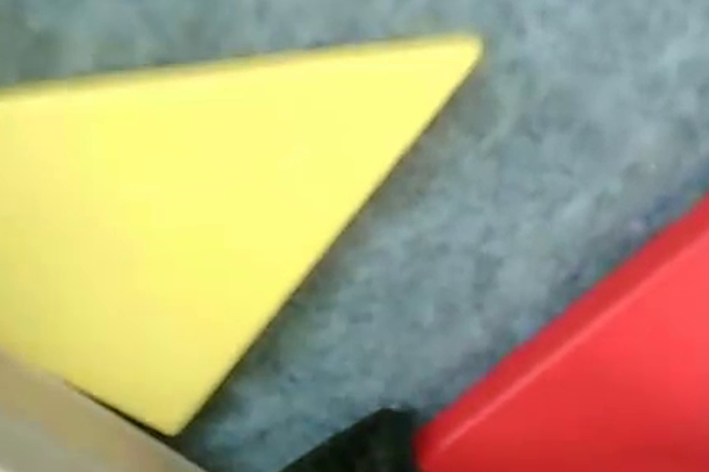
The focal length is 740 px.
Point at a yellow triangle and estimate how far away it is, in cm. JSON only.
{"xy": [118, 228], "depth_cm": 9.0}
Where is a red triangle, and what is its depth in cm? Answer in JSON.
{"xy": [588, 449], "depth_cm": 10.5}
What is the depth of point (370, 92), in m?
0.08
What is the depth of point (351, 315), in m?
0.10
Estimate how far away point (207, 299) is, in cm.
9.4
